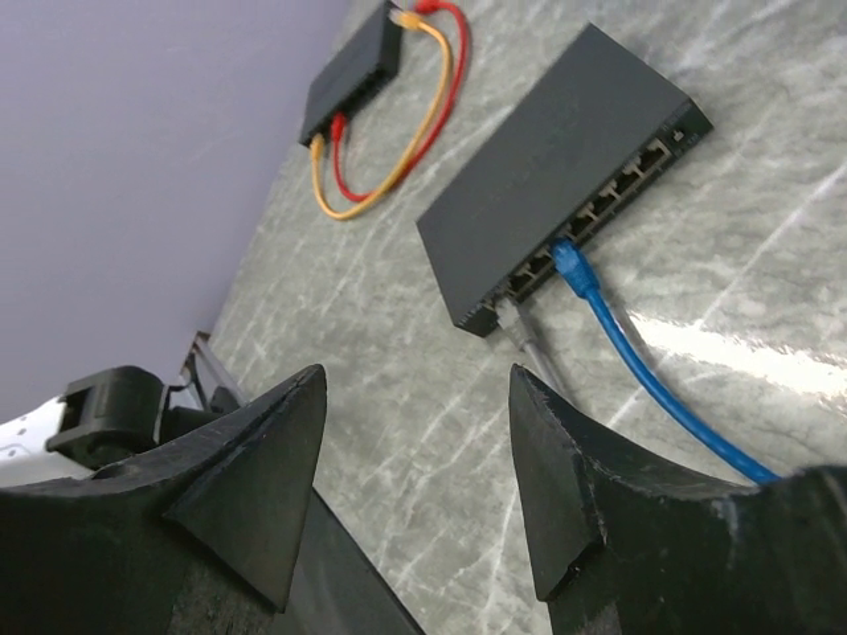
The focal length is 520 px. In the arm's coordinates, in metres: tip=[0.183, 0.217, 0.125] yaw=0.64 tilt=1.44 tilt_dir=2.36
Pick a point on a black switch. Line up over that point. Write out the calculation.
Black switch: pixel (563, 172)
Spot straight below the gripper: (638, 448)
Error right in the image ≈ 0.001 m
Error up in the image ≈ 0.137 m
Image right, in the arm's axes = (cos(yaw), sin(yaw)) = (cos(0.64), sin(0.64)) = (0.802, 0.597)
Image up, in the arm's axes = (-sin(yaw), cos(yaw)) = (-0.597, 0.802)
Move = error right × image right + error up × image up = 0.001 × (0.802, 0.597) + 0.137 × (-0.597, 0.802) = (-0.081, 0.110) m
Target = tip + move = (0.183, 0.217) + (-0.081, 0.110) = (0.102, 0.327) m
Distance to move = √((-0.081)² + 0.110²) = 0.137 m
Lined up to begin with (within 0.02 m)? 0.137 ≥ 0.02, so no
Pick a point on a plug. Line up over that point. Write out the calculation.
Plug: pixel (571, 259)
Spot straight below the gripper: (638, 448)
Error right in the image ≈ -0.007 m
Error up in the image ≈ 0.091 m
Image right, in the arm's axes = (cos(yaw), sin(yaw)) = (cos(0.64), sin(0.64)) = (0.802, 0.597)
Image up, in the arm's axes = (-sin(yaw), cos(yaw)) = (-0.597, 0.802)
Move = error right × image right + error up × image up = -0.007 × (0.802, 0.597) + 0.091 × (-0.597, 0.802) = (-0.060, 0.069) m
Target = tip + move = (0.183, 0.217) + (-0.060, 0.069) = (0.123, 0.286) m
Distance to move = √((-0.060)² + 0.069²) = 0.091 m
Lined up to begin with (within 0.02 m)? 0.091 ≥ 0.02, so no
